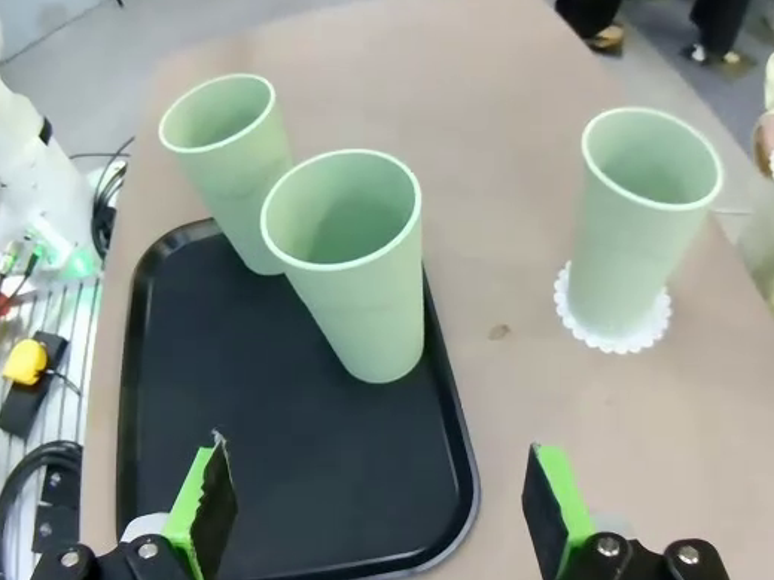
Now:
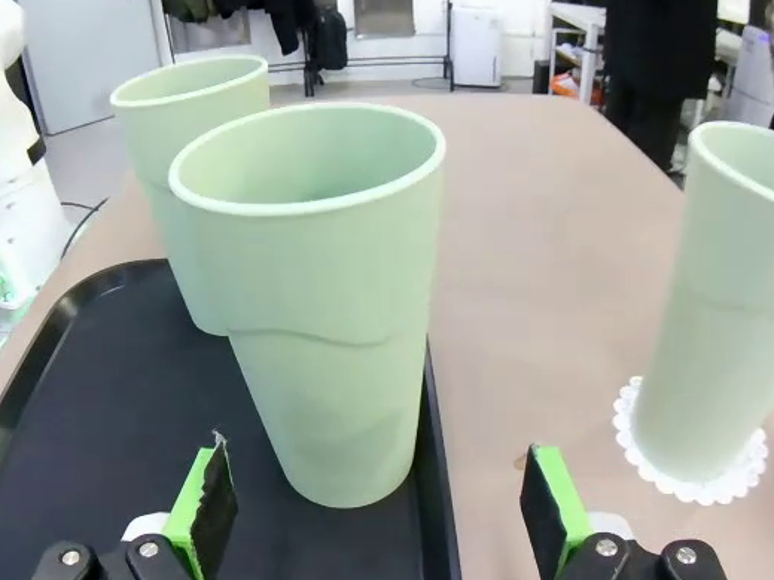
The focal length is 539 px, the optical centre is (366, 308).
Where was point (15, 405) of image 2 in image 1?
[133, 365]
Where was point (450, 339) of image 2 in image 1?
[434, 248]
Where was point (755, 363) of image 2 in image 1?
[631, 274]
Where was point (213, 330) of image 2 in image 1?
[267, 272]
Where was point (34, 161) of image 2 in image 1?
[46, 141]
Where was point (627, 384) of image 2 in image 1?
[563, 268]
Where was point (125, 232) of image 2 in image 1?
[158, 194]
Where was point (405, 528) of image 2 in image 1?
[426, 389]
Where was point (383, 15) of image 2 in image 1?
out of view
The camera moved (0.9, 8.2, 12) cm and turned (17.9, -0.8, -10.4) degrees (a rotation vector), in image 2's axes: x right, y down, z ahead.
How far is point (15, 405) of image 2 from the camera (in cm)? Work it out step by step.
Match in image 1: (133, 365)
Lens distortion: too large to triangulate
Estimated depth ≈ 28.6 cm
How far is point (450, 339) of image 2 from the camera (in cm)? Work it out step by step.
Match in image 1: (434, 248)
Lens distortion: small
Without the rotation = (434, 248) rotated by (-17.9, 0.8, 10.4) degrees = (437, 432)
Shift in y = 432 - 339 = 93 px
Pixels from centre = 432 - 308 = 124 px
Depth = (focal length · move down - pixels from centre · move ahead) / shift = (539 · 8.2 - 124 · 12) / 93 = (4419.8 - 1488) / 93 = 2931.8 / 93 = 31.5 cm
